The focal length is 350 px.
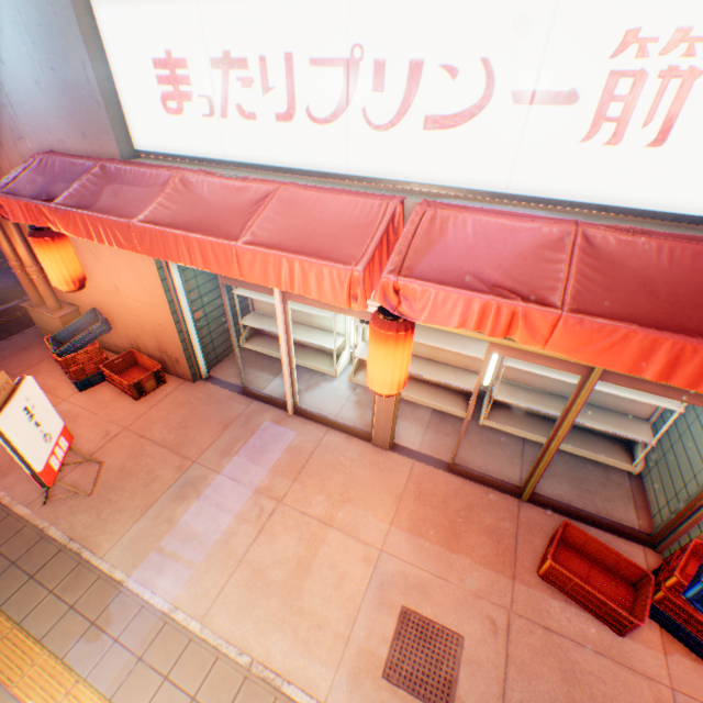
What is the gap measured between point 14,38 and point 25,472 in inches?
219

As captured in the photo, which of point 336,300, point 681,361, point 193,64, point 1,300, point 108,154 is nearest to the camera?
point 681,361

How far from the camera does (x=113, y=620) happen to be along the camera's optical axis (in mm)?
3730

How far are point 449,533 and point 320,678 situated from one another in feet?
6.93

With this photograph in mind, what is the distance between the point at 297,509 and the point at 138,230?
12.6 ft

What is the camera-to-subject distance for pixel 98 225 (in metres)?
3.81

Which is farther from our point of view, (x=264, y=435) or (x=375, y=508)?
(x=264, y=435)

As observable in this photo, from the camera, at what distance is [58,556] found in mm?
4215

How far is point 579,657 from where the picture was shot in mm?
3580

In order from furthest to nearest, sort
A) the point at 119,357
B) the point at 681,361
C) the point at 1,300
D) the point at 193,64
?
the point at 1,300 → the point at 119,357 → the point at 193,64 → the point at 681,361

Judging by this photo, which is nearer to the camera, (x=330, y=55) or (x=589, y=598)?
(x=330, y=55)

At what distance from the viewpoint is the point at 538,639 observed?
12.1 ft

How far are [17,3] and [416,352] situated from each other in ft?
22.0

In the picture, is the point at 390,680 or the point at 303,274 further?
the point at 390,680

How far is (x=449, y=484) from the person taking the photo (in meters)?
5.11

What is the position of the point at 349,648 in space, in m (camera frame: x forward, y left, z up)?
(3.59, 0.02, -3.03)

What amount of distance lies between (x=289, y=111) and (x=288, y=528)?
4798 millimetres

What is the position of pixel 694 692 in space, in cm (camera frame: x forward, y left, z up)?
(339, -331, -329)

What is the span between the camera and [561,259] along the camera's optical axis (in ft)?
8.39

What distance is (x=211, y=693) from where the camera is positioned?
3.30 metres

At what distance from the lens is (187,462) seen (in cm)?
530

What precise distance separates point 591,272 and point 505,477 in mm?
3713

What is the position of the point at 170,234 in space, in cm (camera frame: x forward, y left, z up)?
(342, 176, 114)
